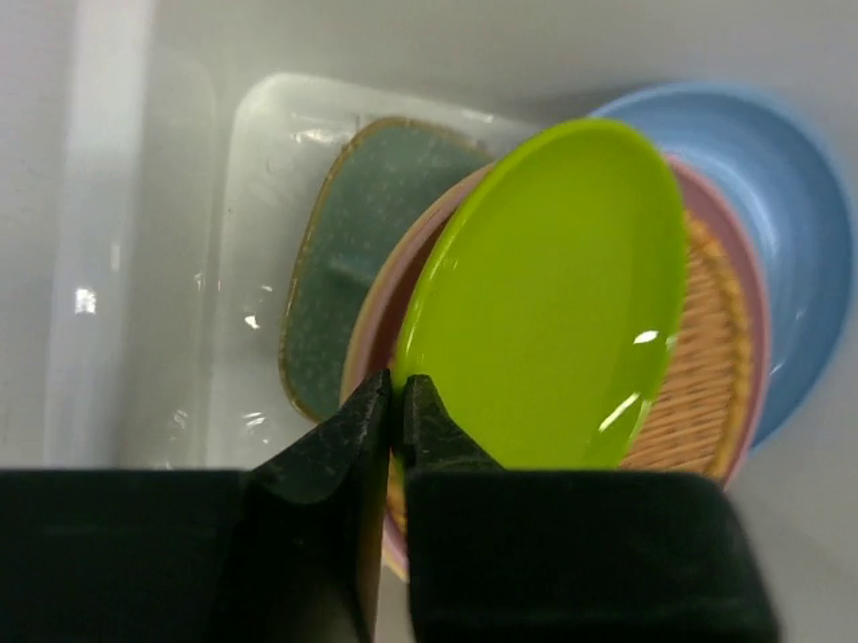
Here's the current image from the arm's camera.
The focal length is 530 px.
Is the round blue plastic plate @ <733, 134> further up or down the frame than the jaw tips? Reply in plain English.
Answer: In the frame, the round blue plastic plate @ <733, 134> appears further up.
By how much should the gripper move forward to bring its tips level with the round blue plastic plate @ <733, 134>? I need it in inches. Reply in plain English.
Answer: The gripper's remaining advance to be level with the round blue plastic plate @ <733, 134> is 5.3 in.
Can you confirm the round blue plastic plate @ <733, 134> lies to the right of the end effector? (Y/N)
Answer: Y.
